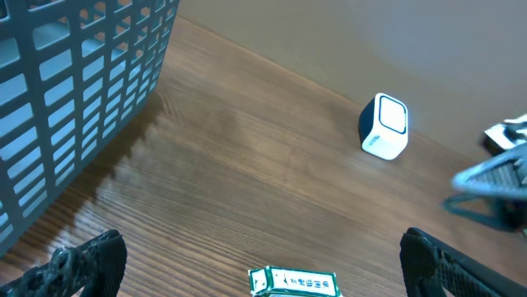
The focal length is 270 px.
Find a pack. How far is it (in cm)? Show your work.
Position in the image: (294, 283)
Opposite edges: (249, 281), (336, 281)
Apparent size = 336 − 249 = 87 px
Actual size ≈ 10.8 cm
Distance from the camera = focal length × actual size ÷ apparent size = 270 × 10.8 ÷ 87 = 33.5 cm
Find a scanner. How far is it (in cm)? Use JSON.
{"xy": [384, 126], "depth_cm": 55.9}
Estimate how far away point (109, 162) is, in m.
0.34
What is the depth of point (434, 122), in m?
0.72
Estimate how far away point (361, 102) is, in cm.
72.2
